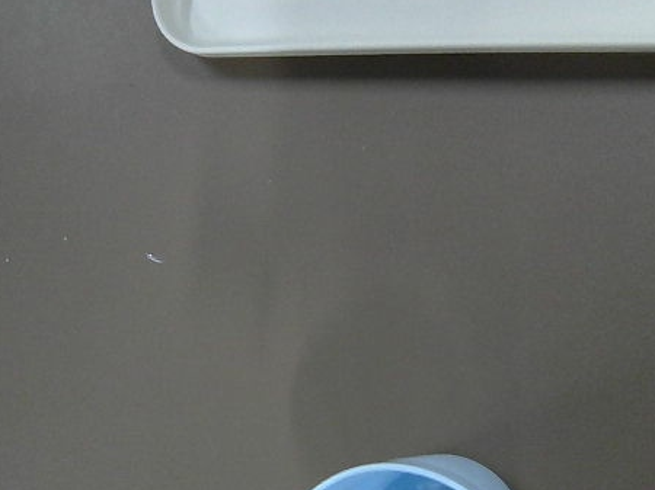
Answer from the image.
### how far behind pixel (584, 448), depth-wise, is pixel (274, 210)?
approximately 6 cm

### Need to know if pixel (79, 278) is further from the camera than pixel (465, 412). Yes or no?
yes

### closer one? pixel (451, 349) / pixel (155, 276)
pixel (451, 349)

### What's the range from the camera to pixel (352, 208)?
approximately 29 cm

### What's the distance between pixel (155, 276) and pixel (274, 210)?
approximately 7 cm

